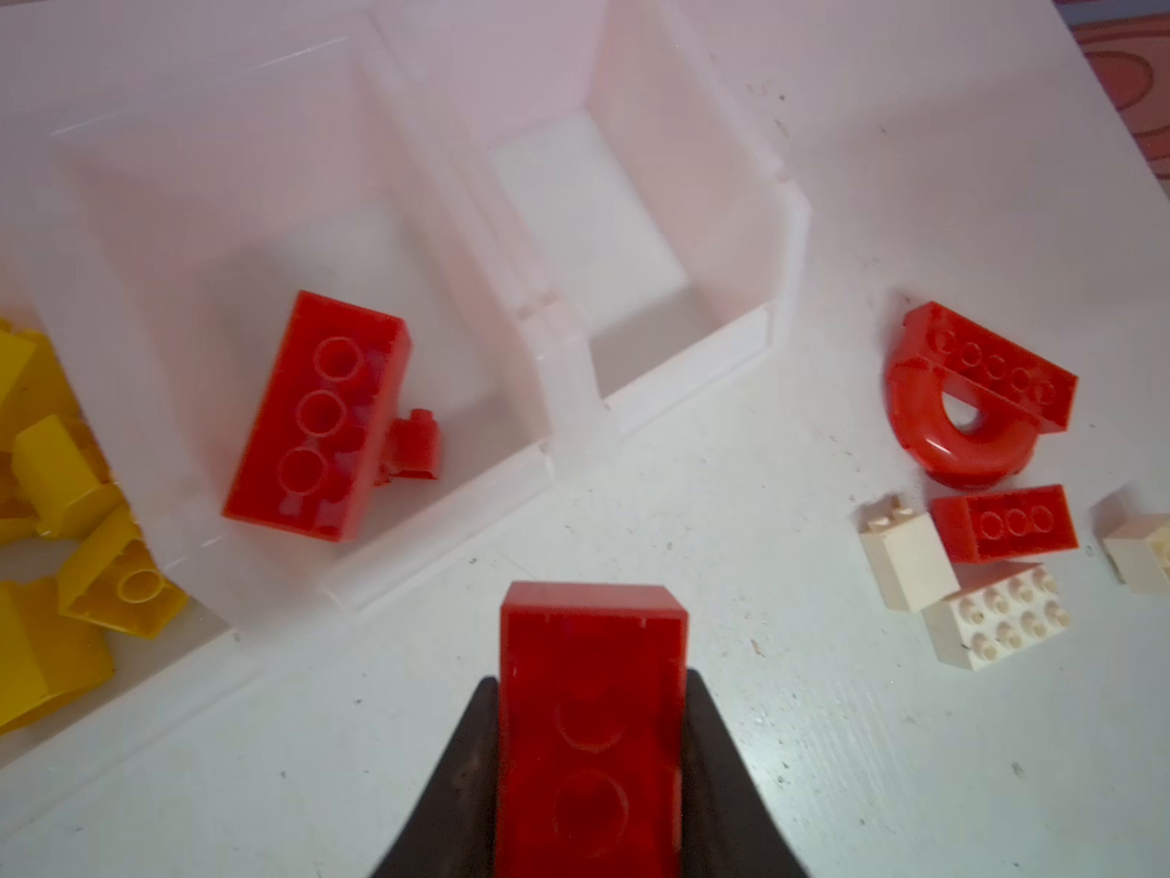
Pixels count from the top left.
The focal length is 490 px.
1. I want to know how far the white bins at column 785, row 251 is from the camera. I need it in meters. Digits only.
0.209
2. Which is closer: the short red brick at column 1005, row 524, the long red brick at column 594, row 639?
long red brick
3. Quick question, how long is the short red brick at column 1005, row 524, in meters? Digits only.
0.071
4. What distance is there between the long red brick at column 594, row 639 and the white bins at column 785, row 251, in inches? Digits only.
7.3
